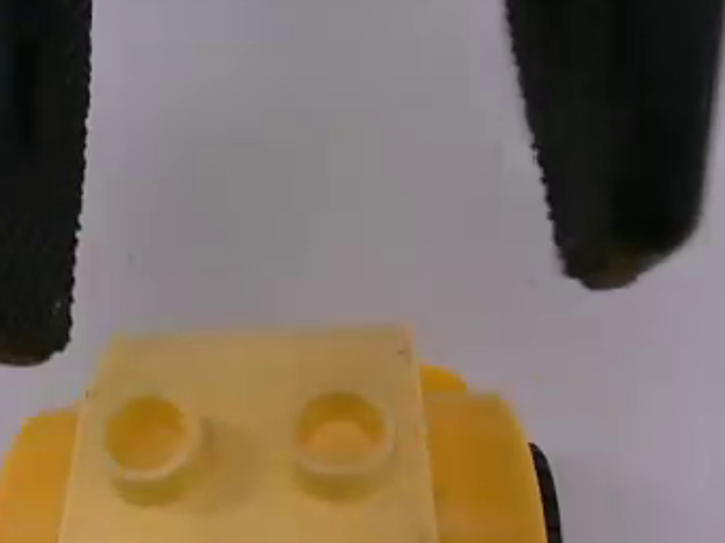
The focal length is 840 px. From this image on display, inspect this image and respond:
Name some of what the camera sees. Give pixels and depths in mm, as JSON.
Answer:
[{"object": "paler yellow studded block", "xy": [244, 524], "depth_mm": 66}]

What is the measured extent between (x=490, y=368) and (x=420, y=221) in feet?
0.11

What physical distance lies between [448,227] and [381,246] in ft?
0.04

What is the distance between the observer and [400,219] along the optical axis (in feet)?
0.49

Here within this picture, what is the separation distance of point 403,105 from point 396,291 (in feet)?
0.16

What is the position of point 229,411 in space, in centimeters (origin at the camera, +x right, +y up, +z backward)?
(-1.2, -1.2, -7.3)

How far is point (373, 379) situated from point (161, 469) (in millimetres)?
21

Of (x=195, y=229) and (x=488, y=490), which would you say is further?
(x=195, y=229)

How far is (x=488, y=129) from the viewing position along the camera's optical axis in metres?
0.17

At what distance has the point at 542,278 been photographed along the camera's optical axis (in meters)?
0.14

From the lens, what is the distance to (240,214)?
15.2cm

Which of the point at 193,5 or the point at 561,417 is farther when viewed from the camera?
the point at 193,5

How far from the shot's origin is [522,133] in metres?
0.17

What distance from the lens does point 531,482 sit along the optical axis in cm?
8.0

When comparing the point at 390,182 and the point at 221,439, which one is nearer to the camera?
the point at 221,439

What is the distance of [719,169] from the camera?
0.16 meters

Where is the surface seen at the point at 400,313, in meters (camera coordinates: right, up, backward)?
(0.006, -0.007, -0.136)

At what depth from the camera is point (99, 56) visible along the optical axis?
19.0 centimetres
